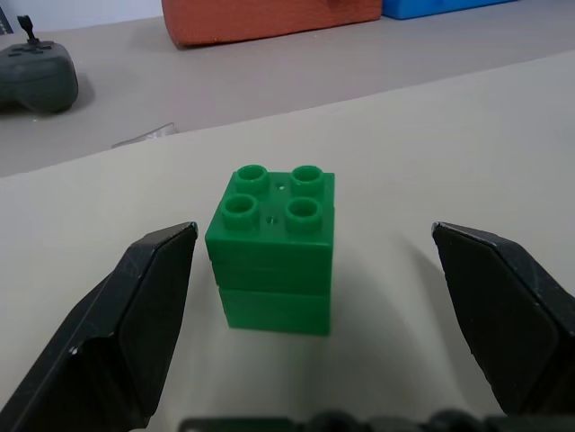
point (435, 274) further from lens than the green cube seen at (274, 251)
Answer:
Yes
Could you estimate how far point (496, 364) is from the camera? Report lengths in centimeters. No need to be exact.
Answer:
I'd say 7 cm.
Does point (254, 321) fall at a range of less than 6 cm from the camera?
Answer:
No
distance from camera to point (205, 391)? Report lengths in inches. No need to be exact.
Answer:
Somewhere near 4 in.
